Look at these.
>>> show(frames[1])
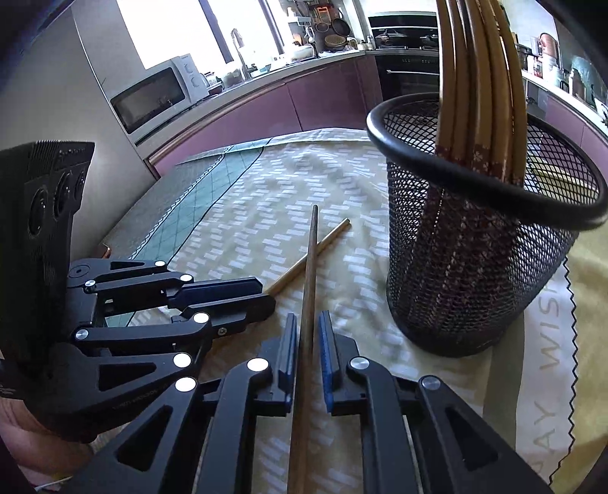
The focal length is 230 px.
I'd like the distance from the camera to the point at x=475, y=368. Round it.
3 inches
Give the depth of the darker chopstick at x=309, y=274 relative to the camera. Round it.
5 inches
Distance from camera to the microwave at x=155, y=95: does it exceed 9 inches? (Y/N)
Y
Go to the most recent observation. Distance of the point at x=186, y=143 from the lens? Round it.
22 inches
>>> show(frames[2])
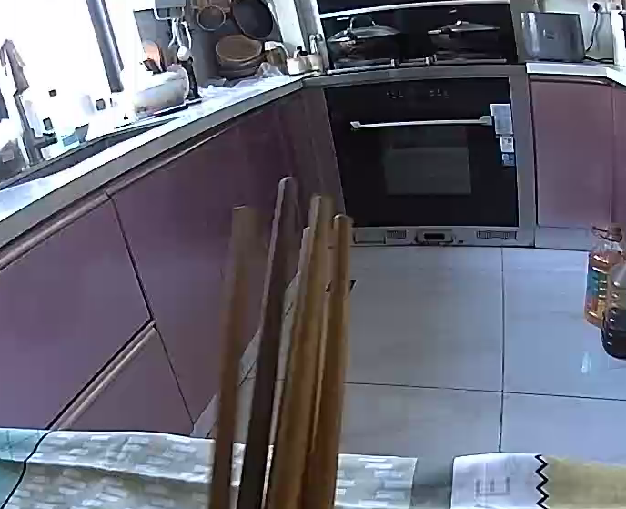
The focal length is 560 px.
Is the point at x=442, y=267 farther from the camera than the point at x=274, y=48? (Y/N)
N
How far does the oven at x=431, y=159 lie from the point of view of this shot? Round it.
91 inches
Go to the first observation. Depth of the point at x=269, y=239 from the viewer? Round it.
7 inches
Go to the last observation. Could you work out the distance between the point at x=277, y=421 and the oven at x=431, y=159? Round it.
90 inches
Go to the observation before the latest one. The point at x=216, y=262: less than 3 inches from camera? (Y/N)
N
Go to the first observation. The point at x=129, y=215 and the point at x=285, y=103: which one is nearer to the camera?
the point at x=129, y=215
